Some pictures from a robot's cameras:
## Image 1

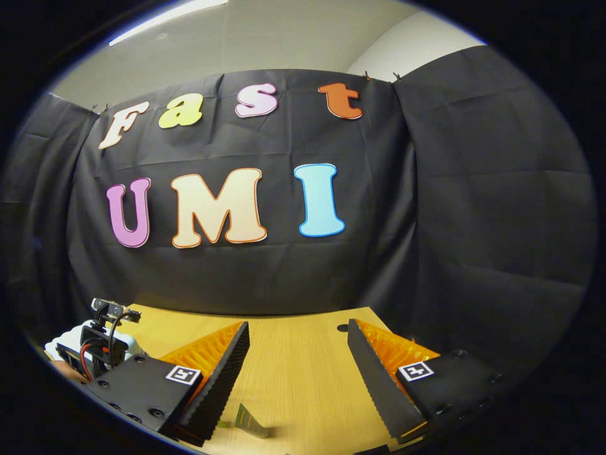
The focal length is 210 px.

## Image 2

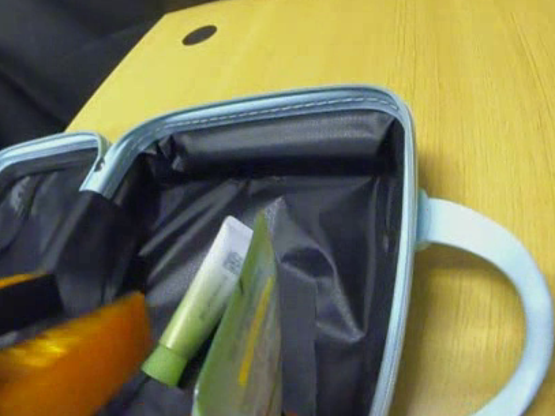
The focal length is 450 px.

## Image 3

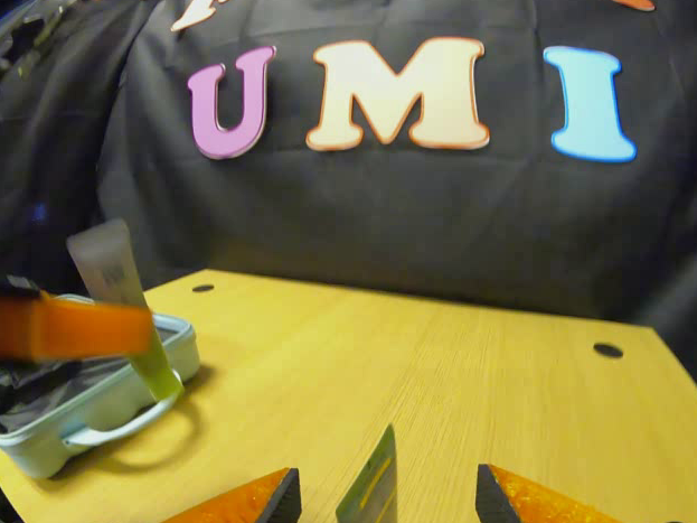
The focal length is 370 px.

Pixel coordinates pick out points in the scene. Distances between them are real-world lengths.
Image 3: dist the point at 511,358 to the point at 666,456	287mm.
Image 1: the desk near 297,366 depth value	426mm.
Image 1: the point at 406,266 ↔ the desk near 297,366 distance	665mm.
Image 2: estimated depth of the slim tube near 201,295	255mm.
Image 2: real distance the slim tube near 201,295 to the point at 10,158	307mm.
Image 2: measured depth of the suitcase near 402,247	200mm.
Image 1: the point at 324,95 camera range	769mm.
